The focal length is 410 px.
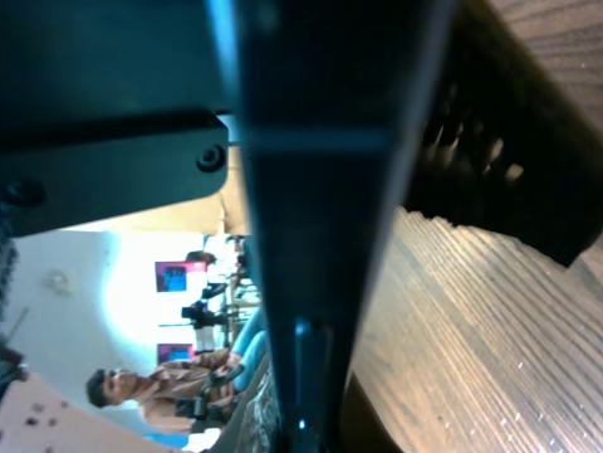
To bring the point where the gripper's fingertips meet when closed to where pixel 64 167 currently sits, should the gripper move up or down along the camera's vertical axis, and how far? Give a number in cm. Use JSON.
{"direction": "up", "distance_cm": 4.7}

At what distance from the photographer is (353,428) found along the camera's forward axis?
0.197 feet

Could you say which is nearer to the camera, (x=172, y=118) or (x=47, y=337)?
(x=172, y=118)

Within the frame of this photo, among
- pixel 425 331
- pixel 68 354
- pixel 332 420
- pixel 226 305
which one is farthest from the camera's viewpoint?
pixel 68 354

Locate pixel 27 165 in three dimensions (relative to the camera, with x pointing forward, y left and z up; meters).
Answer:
(0.083, 0.055, 0.012)

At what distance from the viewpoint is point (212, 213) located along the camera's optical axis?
86.1 cm

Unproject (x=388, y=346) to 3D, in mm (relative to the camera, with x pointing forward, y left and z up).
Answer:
(298, -65, -88)

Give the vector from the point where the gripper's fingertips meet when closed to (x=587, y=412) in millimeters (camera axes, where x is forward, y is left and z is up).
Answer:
(43, -97, -31)

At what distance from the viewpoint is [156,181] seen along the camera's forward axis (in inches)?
3.93

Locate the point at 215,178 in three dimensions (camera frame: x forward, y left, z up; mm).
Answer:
(109, 23, 13)

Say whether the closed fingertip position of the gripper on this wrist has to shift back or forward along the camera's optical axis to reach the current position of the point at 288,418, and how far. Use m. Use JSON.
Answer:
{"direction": "back", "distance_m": 0.033}

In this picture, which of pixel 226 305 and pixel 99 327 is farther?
pixel 99 327

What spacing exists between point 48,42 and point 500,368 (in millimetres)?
200

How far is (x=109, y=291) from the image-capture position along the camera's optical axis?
2883mm

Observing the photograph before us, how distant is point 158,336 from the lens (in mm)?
2806

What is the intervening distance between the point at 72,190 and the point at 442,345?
0.672 feet

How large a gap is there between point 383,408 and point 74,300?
3.062 meters

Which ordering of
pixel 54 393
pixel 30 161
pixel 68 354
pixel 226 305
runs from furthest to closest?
1. pixel 68 354
2. pixel 226 305
3. pixel 54 393
4. pixel 30 161

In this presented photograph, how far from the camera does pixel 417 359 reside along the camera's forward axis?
25.6cm

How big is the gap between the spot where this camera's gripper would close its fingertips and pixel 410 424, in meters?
0.206

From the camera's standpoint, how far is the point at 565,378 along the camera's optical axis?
0.147 meters

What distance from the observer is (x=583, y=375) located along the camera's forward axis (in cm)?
14.0

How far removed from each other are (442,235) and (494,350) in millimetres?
69

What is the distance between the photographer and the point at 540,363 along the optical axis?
159 mm

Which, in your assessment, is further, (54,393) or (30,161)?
(54,393)

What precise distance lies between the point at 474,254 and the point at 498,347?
0.149 feet
